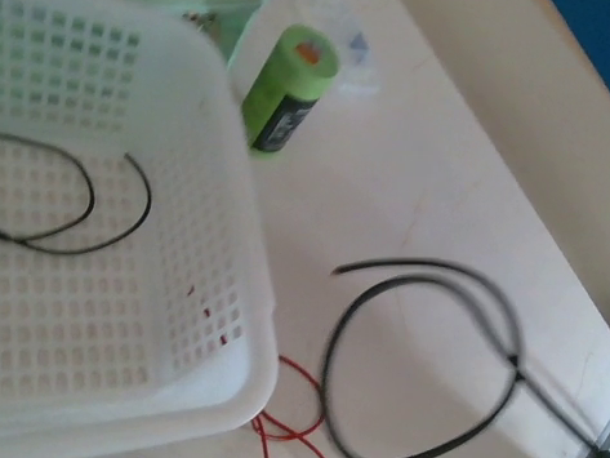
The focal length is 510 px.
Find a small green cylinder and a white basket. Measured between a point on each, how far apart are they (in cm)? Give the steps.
Small green cylinder: at (299, 70), depth ≈ 36.7 cm
White basket: at (130, 345), depth ≈ 33.4 cm
Gap across the image ≈ 22.5 cm
Depth gap = 36.7 - 33.4 = 3.3 cm
Total distance = √(gap across the image² + depth gap²) = √(22.5² + 3.3²) = 22.7 cm
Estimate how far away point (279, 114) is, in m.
0.40
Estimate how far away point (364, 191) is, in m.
0.51
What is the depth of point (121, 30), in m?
0.31
